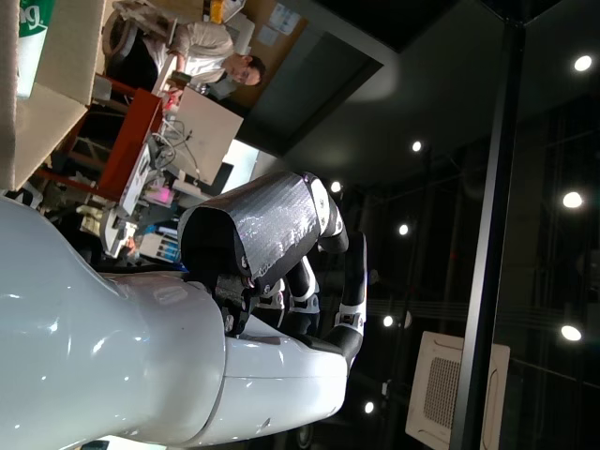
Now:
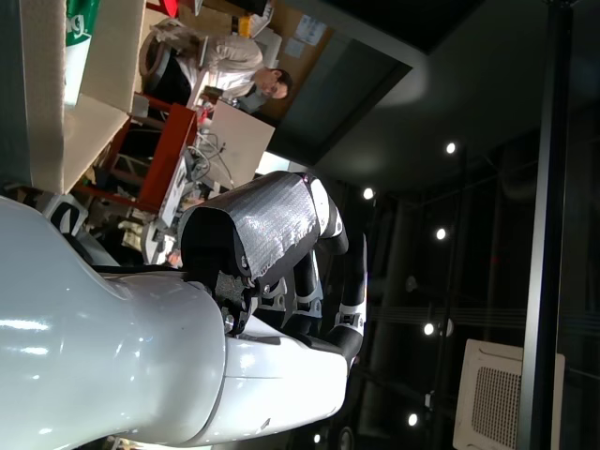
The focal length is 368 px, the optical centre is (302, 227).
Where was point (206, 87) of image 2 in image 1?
[174, 72]
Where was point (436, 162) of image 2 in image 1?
[402, 159]
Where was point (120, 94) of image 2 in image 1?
[78, 85]
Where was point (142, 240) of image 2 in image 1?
[102, 226]
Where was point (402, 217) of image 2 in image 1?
[368, 212]
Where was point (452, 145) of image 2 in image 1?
[418, 144]
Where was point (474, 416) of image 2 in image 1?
[427, 404]
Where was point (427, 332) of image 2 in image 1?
[386, 324]
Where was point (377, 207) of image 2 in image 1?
[344, 200]
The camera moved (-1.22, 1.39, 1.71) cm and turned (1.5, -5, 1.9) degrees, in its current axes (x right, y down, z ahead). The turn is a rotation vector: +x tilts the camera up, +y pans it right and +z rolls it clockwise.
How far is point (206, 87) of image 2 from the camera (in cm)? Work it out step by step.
In image 1: (174, 72)
Lens distortion: small
With the camera's turn undone = (174, 72) rotated by (-1.5, 5, -1.9) degrees = (205, 91)
Shift in y = 91 - 87 = 4 px, too small to triangulate
Estimated depth ≈ 194.5 cm
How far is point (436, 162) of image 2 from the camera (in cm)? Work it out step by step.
In image 1: (402, 159)
Lens distortion: small
With the camera's turn undone = (402, 159) rotated by (-1.5, 5, -1.9) degrees = (435, 163)
Shift in x = 435 - 436 = -1 px, too small to triangulate
Estimated depth ≈ 422.2 cm
